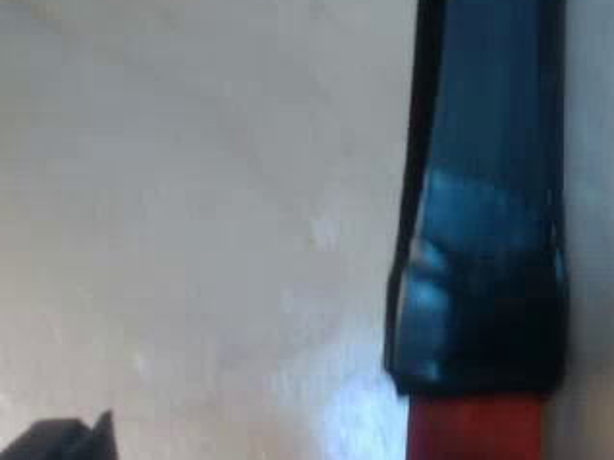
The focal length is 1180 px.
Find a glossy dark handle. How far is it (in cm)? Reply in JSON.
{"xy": [475, 281], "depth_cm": 15.5}
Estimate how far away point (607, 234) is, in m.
0.183
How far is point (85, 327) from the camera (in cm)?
18.4
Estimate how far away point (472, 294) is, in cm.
15.6
